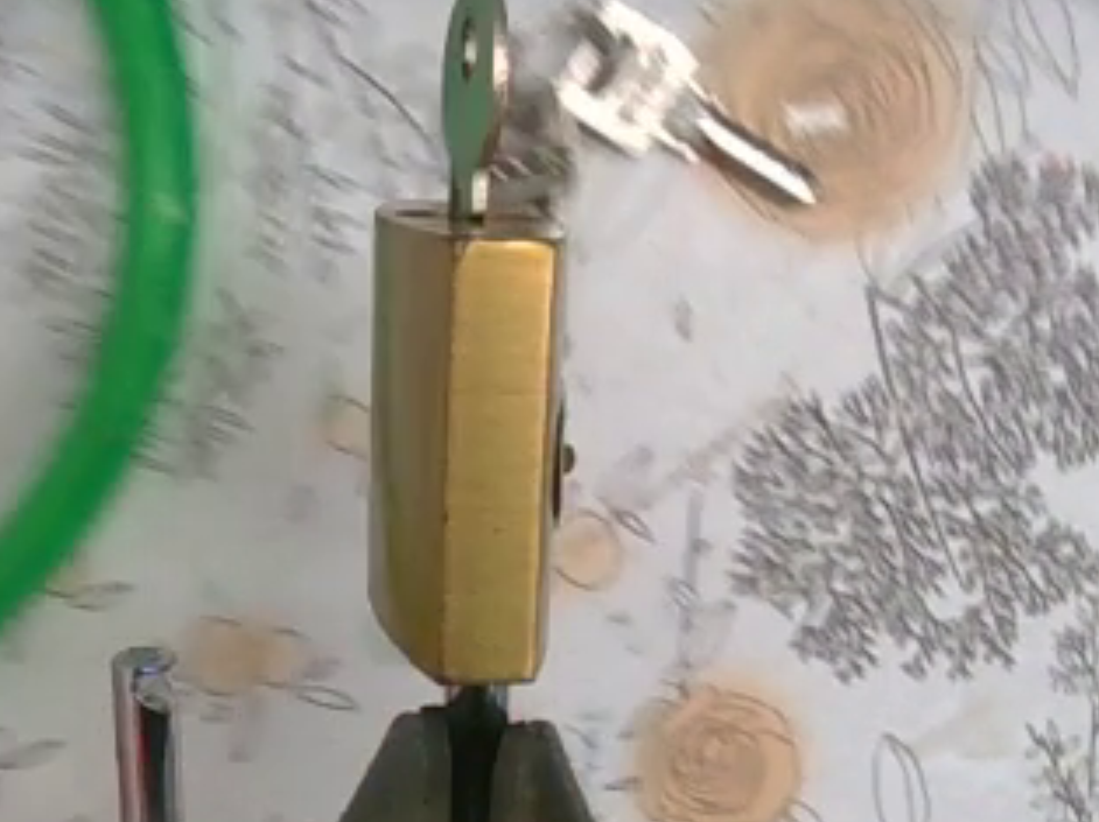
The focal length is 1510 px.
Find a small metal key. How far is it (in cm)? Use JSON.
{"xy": [631, 99], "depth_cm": 22.7}
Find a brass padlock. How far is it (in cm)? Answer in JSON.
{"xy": [467, 260], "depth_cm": 12.6}
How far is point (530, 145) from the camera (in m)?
0.23
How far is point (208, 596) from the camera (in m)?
0.24
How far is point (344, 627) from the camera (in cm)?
24.3
